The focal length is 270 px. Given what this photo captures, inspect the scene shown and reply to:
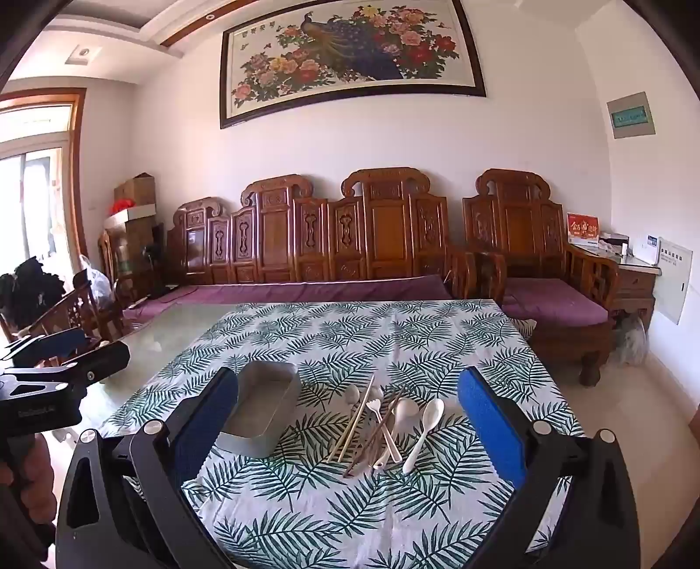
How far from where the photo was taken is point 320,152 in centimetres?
149.4

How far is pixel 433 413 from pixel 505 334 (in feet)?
1.178

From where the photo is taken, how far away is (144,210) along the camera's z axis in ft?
5.321

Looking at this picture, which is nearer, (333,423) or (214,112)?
(333,423)

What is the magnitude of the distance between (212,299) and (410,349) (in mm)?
1252

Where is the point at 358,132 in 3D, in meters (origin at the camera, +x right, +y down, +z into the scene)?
(0.064, -0.980, 1.414)

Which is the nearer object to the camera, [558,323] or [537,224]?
[558,323]

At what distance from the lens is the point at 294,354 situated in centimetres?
65.3

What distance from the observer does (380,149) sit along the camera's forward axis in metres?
1.427

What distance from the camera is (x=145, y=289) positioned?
159.3 centimetres

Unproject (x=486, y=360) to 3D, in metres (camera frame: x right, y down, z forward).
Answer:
(0.313, 0.148, 0.541)

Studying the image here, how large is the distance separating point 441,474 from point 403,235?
52.29 inches

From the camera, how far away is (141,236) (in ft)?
5.377

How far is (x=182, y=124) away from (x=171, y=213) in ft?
2.512

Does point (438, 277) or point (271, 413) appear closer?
point (271, 413)

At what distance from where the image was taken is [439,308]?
32.73 inches

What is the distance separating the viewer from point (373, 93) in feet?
4.239

